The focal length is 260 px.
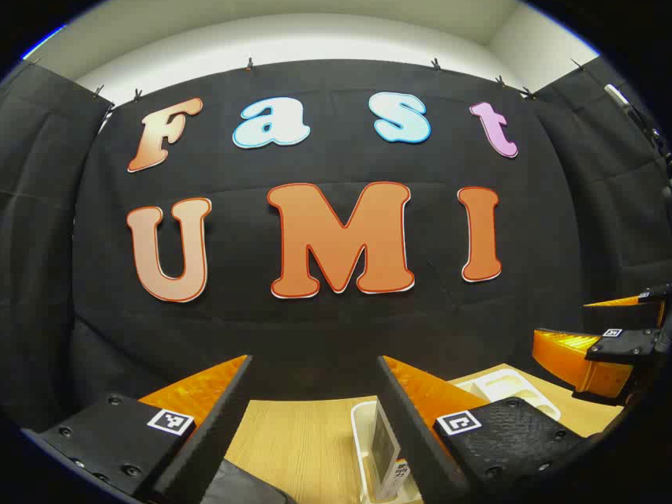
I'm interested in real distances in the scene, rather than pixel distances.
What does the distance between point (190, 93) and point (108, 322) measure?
39.09 inches

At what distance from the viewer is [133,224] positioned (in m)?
0.60

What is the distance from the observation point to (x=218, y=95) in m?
0.64

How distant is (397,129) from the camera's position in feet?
2.28

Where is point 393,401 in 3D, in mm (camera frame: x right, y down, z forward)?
(30, 80, 99)

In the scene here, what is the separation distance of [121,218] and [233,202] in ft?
1.38

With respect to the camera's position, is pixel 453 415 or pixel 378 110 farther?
pixel 378 110

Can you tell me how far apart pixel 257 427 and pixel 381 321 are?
0.50 m

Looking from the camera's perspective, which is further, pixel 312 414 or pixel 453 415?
pixel 312 414

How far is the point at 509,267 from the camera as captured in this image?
723 mm

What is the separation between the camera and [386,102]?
69.9 centimetres

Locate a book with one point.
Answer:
[384, 445]

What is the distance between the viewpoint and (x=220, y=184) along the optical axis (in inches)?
25.19

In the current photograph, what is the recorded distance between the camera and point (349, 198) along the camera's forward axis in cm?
67.4

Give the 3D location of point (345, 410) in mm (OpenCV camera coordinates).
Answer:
(42, 529, 610)

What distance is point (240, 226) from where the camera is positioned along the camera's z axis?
0.64 meters

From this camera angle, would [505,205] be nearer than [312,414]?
No

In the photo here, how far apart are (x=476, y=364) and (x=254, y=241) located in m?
0.87
